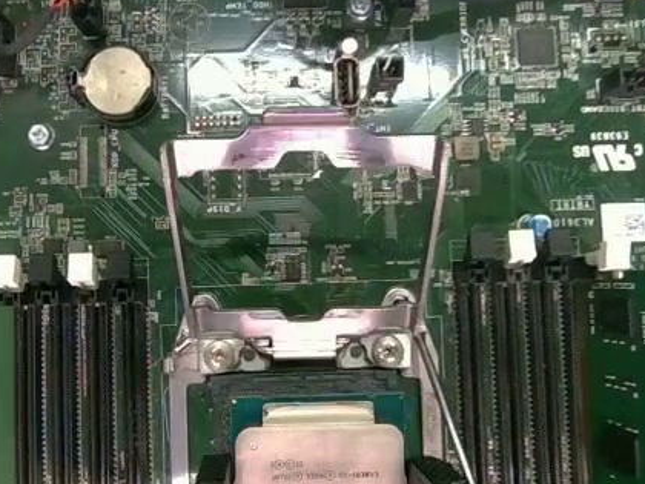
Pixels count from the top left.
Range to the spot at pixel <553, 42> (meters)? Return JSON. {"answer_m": 0.184}
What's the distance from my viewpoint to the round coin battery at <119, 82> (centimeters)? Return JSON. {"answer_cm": 17.0}
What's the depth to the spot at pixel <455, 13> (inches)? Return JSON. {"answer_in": 7.2}
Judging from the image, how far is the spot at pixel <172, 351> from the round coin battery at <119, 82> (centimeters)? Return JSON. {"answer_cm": 7.8}
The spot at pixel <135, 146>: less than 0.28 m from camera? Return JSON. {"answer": true}
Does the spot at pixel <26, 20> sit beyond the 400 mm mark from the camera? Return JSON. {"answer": false}
